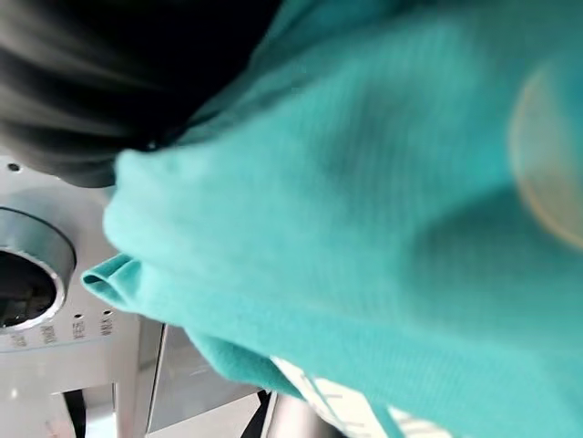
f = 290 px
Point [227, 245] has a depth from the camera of 61 millimeters.
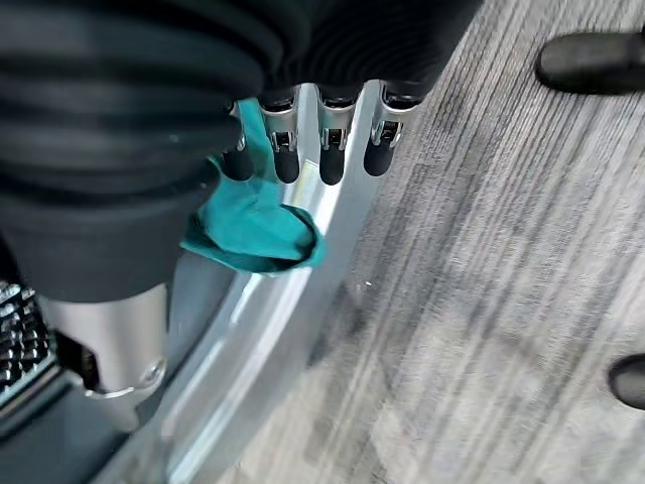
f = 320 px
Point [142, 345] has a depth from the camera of 69 millimeters.
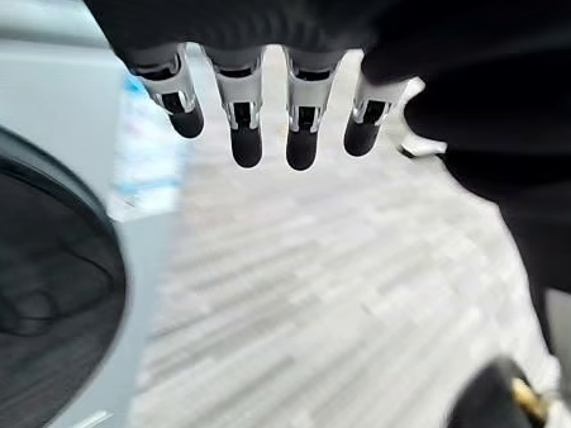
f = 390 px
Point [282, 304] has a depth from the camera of 1037 millimeters.
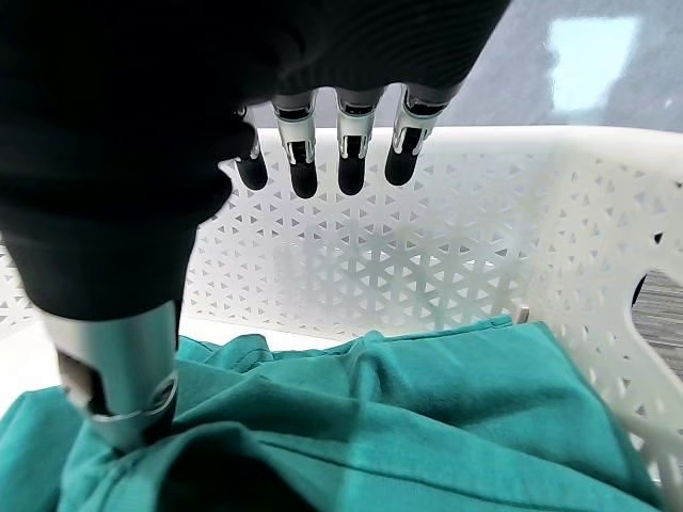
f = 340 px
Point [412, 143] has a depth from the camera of 147 millimeters.
